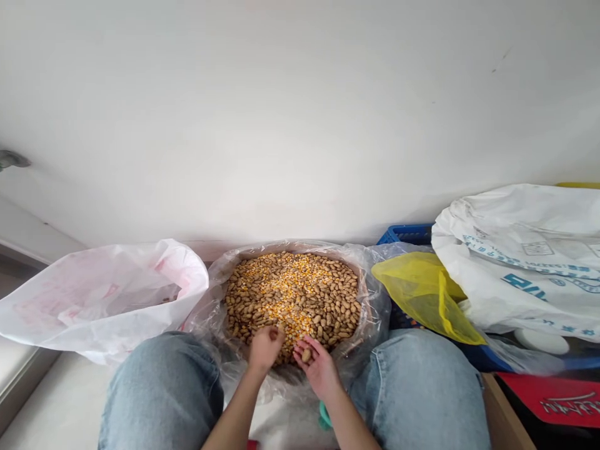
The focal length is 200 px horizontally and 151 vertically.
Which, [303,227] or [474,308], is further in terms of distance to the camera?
[303,227]

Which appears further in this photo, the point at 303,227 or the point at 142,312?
the point at 303,227

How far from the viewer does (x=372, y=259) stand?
0.616 meters

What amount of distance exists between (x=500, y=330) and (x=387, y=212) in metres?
0.455

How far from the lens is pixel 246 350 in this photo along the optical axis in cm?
46.8

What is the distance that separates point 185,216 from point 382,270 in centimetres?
64.1

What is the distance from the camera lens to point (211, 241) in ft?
2.410

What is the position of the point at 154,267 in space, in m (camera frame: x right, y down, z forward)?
(-0.495, 0.193, 0.628)

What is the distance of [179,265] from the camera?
22.88 inches

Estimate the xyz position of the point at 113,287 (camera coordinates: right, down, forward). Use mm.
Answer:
(-625, 276, 607)

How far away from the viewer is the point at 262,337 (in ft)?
1.419

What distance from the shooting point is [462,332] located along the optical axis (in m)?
0.412

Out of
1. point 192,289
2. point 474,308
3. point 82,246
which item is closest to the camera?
point 474,308

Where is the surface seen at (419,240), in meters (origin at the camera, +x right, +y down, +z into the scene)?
(0.439, 0.075, 0.777)

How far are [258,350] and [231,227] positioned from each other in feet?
1.502

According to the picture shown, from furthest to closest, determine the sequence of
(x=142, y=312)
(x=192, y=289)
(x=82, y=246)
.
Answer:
(x=82, y=246)
(x=192, y=289)
(x=142, y=312)

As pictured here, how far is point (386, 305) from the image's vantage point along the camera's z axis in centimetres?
58.4

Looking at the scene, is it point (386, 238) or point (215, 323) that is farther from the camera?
point (386, 238)

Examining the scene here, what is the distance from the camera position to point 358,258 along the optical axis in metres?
0.628

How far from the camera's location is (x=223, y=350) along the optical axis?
479mm

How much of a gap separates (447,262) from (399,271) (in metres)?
0.111

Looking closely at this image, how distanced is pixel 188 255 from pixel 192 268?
5.4cm

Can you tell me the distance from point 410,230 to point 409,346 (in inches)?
18.22
